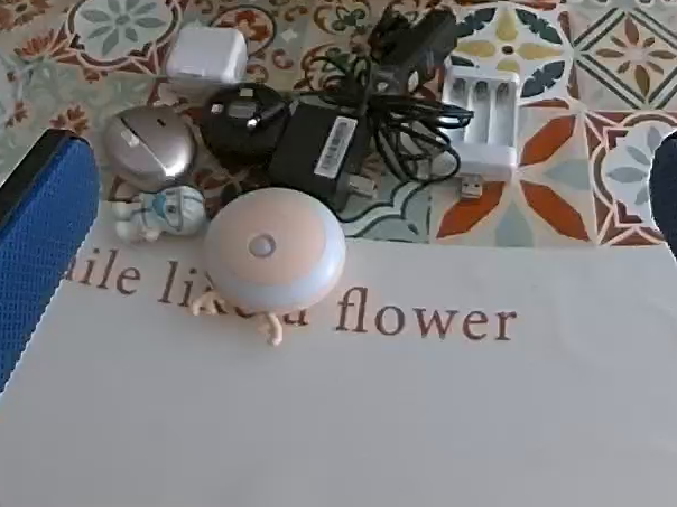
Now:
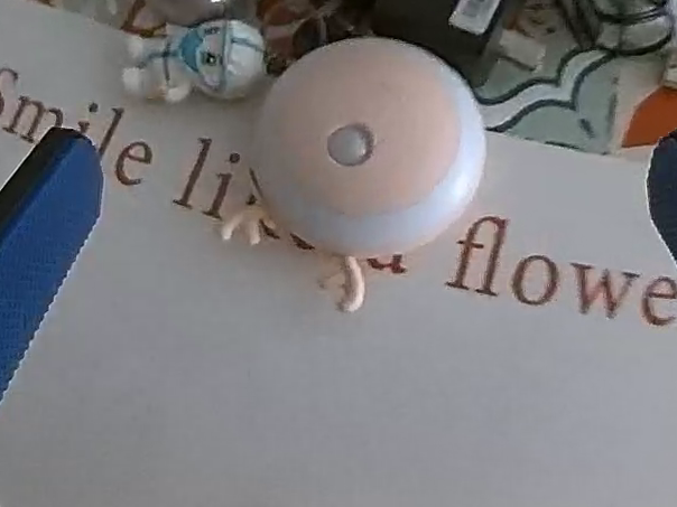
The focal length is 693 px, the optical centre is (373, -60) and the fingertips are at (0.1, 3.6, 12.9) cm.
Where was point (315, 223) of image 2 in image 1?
[246, 293]
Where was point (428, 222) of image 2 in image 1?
[317, 285]
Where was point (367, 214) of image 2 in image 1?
[277, 283]
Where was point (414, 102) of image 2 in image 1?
[298, 219]
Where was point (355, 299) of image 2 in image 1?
[277, 338]
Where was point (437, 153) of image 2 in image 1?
[316, 246]
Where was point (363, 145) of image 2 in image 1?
[269, 245]
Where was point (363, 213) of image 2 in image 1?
[275, 282]
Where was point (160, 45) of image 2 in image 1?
[138, 206]
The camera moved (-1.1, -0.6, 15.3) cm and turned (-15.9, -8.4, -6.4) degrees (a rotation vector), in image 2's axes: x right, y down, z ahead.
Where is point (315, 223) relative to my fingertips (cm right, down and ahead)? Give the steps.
In image 1: (246, 293)
Lens distortion: too large to triangulate
Estimated depth ≈ 18.8 cm
Right of the camera ≈ -1.7 cm
Down from the camera ≈ 8.2 cm
Offset = (right, down, depth) - fingertips = (-1.7, 8.2, 18.8) - (0.1, 3.6, 12.9) = (-1.8, 4.6, 5.9) cm
Between the fingers? no
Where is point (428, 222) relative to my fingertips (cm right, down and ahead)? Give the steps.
In image 1: (317, 285)
Lens distortion: too large to triangulate
Estimated depth ≈ 18.8 cm
Right of the camera ≈ 1.6 cm
Down from the camera ≈ 8.1 cm
Offset = (right, down, depth) - fingertips = (1.6, 8.1, 18.8) - (0.1, 3.6, 12.9) = (1.5, 4.5, 5.9) cm
Between the fingers? no
